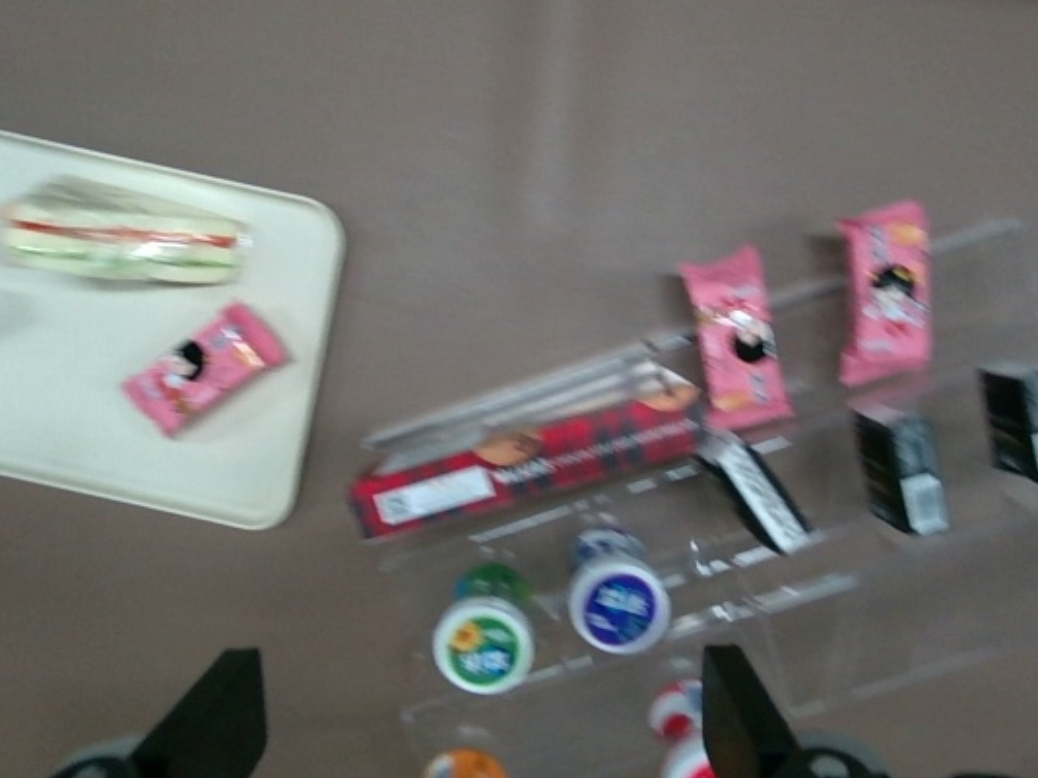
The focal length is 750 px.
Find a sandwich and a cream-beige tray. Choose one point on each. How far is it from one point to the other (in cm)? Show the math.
Sandwich: pixel (127, 237), depth ≈ 57.2 cm
Cream-beige tray: pixel (24, 418), depth ≈ 60.0 cm
Difference in the image plane ≈ 17.2 cm
Depth difference = 60.0 - 57.2 = 2.8 cm
Distance = sqrt(difference in the image plane^2 + depth difference^2) = sqrt(17.2^2 + 2.8^2) = 17.4 cm
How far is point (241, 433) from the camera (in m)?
0.60
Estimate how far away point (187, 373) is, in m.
0.56
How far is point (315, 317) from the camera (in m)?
0.59
